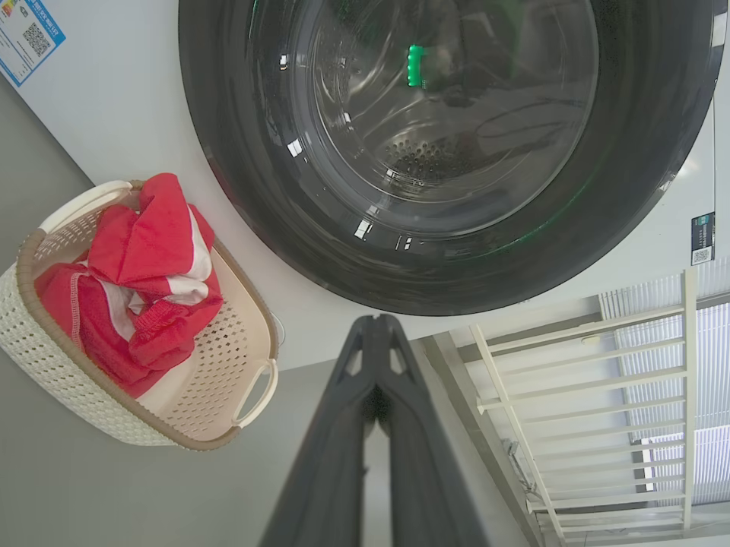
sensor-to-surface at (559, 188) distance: 39.8 centimeters
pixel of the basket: (55, 373)
